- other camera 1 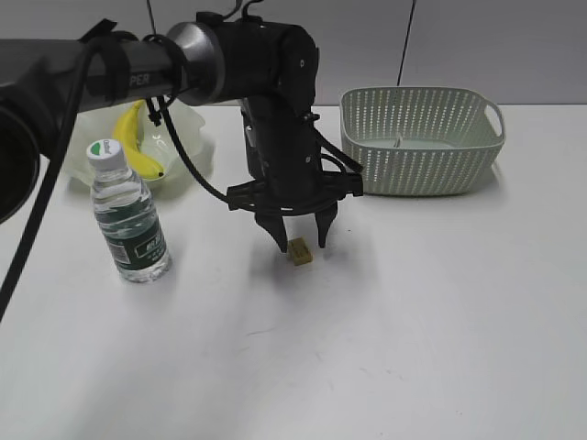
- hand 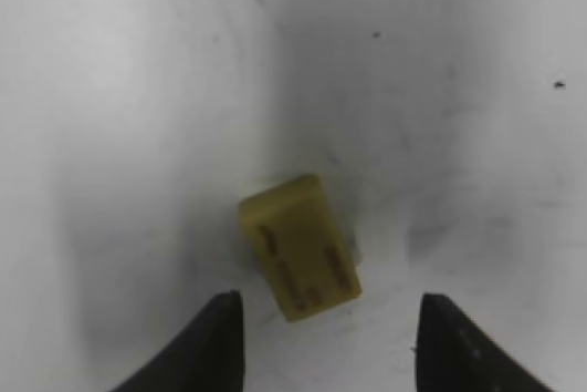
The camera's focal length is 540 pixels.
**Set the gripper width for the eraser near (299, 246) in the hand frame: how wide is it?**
2.3 cm.

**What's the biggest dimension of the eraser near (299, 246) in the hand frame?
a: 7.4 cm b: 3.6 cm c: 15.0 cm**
b

